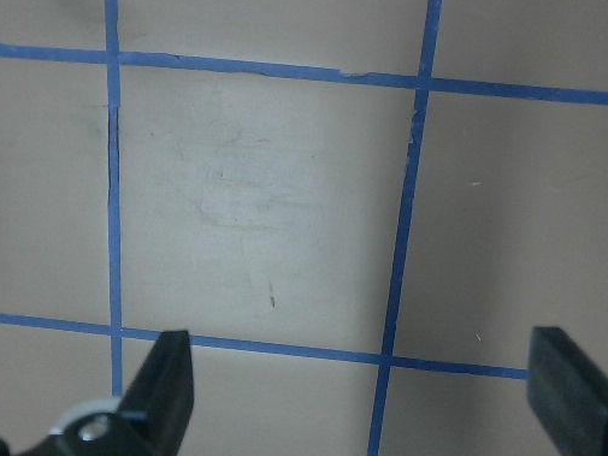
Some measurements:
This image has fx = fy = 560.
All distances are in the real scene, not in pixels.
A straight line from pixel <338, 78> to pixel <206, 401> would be 310mm long.
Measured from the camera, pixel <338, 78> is 421mm away.
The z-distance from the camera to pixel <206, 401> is 522mm.
